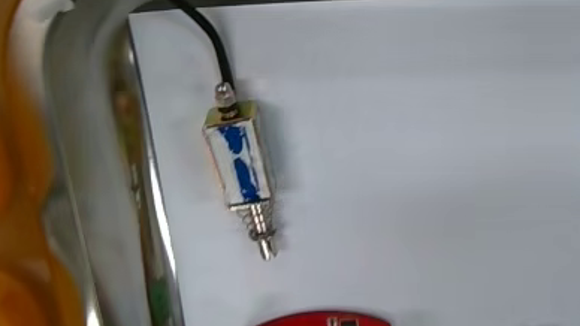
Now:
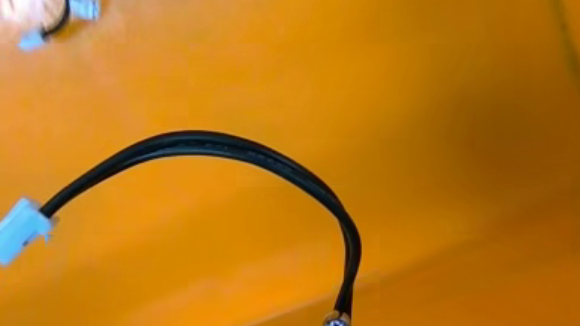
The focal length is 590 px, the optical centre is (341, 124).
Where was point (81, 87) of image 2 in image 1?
out of view
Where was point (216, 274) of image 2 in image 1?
out of view
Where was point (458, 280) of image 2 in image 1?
out of view
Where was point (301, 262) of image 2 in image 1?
out of view
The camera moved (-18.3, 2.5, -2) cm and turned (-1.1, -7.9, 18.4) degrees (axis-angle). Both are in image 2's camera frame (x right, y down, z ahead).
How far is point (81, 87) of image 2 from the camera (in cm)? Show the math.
In image 1: out of view, so can't triangulate
Depth ≈ 20.1 cm
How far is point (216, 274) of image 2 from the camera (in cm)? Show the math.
In image 1: out of view, so can't triangulate
Depth ≈ 22.9 cm
